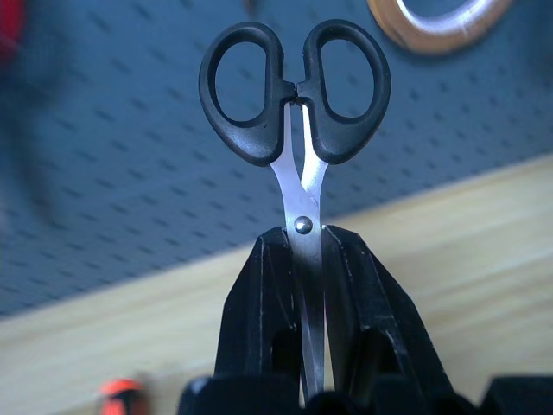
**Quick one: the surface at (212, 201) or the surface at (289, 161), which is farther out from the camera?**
the surface at (212, 201)

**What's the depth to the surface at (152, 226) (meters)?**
0.279 m

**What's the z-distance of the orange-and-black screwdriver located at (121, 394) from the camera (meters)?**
0.231 m

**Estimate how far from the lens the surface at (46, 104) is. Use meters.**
0.207 m

